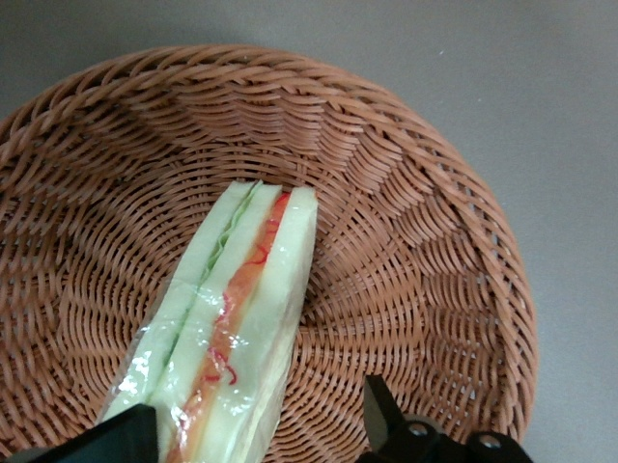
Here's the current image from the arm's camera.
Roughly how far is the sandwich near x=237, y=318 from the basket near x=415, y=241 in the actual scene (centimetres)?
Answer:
About 10 cm.
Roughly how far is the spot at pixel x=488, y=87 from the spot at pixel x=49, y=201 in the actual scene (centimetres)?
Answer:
About 23 cm.
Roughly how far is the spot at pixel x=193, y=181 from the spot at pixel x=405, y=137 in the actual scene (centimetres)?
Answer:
About 11 cm.
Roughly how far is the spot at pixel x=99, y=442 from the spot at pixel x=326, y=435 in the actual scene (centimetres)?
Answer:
About 15 cm.
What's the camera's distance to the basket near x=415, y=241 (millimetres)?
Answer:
About 196 mm.
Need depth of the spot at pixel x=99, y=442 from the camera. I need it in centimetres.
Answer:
About 11 cm.
